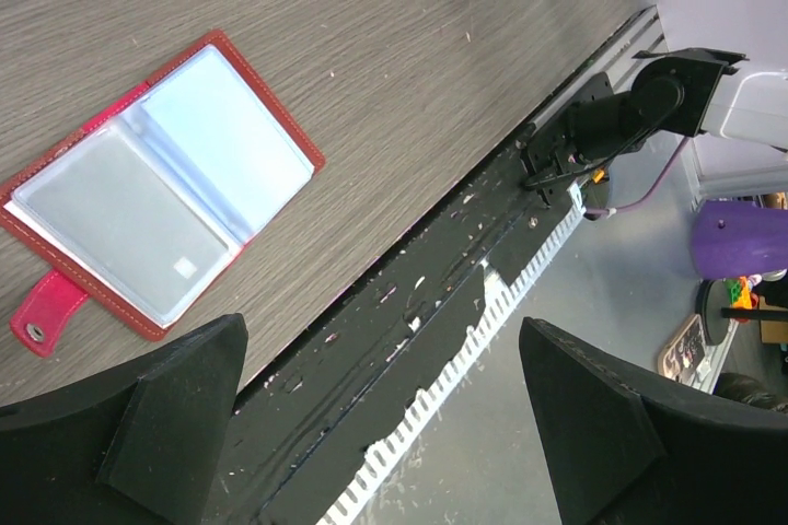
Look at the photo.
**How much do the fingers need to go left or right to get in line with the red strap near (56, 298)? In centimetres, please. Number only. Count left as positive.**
16.1

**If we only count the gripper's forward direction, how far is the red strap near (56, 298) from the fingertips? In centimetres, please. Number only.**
5.4

